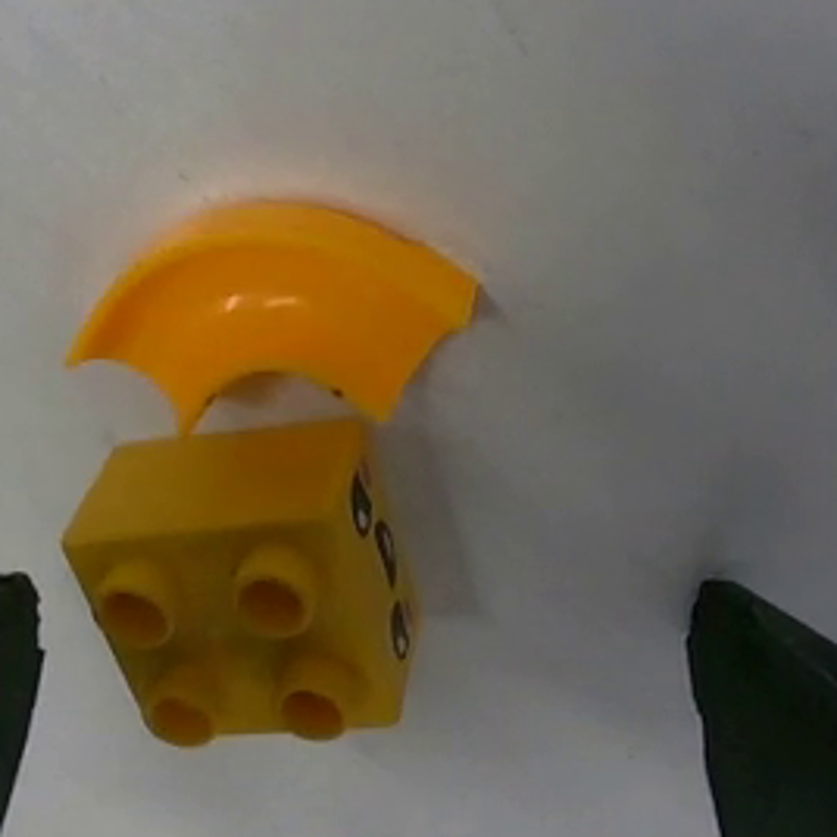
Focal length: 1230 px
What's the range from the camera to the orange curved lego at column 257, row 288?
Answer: Around 0.126 metres.
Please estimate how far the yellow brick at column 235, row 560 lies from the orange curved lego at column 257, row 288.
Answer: Looks like 0.029 metres.
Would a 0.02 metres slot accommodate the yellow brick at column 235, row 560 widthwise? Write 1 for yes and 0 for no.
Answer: 0
